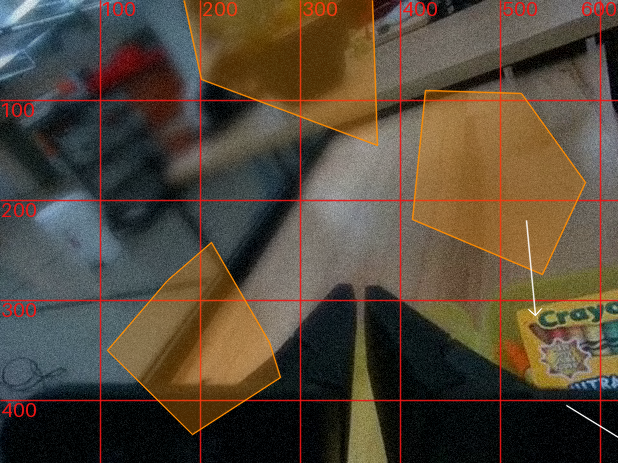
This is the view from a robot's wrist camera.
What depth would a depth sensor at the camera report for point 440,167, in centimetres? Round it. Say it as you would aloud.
Forty-eight centimetres.

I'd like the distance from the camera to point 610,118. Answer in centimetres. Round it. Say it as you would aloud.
Forty centimetres.

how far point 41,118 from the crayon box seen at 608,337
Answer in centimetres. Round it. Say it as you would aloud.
Three hundred sixty-four centimetres.

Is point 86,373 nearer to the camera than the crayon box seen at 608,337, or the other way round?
The crayon box seen at 608,337.

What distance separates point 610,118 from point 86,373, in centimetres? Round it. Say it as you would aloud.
Two hundred thirty-six centimetres.

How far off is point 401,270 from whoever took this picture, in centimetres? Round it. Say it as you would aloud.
Thirty-six centimetres.

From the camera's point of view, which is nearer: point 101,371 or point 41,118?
Point 101,371.

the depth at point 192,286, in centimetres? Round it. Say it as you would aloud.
Two hundred thirty-five centimetres.

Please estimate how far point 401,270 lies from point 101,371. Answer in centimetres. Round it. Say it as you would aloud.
Two hundred thirteen centimetres.

